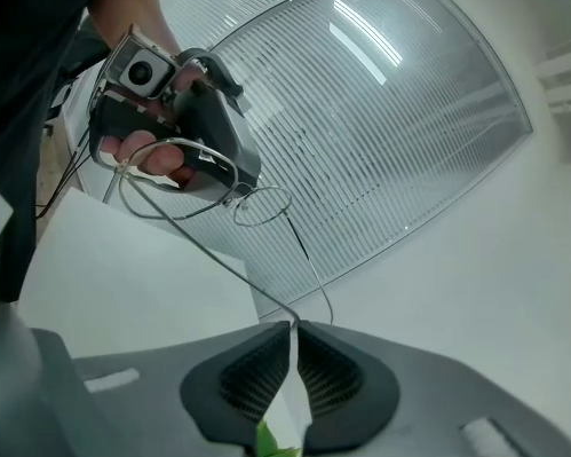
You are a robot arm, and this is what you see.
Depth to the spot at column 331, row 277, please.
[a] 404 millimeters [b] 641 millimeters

b

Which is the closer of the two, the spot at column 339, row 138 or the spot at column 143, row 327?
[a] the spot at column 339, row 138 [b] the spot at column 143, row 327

b

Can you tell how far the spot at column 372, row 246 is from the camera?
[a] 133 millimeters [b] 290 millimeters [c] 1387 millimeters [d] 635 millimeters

d

